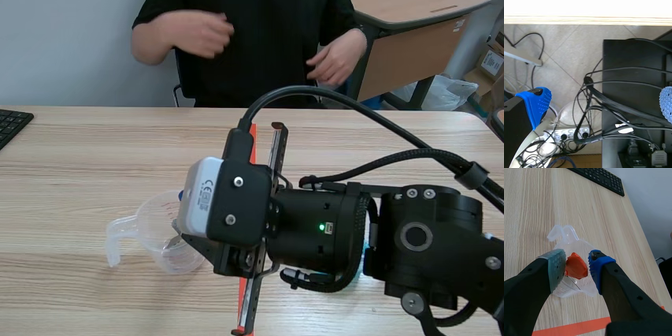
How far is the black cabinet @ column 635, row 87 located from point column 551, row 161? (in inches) 29.5 in
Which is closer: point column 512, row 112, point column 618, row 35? point column 512, row 112
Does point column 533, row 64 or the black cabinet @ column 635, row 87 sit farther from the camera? point column 533, row 64
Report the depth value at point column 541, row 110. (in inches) 4.0 in
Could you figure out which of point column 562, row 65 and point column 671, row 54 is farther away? point column 562, row 65
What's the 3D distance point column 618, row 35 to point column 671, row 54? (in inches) 20.9 in
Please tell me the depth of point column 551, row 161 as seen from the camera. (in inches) 32.6 in
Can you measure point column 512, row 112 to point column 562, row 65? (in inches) 30.7 in
